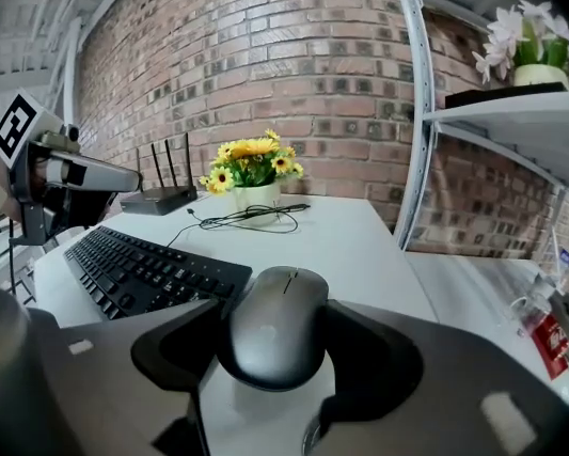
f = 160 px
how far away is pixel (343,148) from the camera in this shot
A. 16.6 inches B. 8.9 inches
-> A.
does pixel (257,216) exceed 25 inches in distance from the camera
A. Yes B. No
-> B.
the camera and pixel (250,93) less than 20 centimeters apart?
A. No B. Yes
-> A.
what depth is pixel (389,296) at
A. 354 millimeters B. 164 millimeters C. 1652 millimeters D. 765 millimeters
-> B.
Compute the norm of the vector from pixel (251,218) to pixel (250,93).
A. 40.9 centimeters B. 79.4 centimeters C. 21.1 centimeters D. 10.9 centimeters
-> A.
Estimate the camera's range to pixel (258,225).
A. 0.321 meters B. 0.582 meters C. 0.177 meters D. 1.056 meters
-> A.
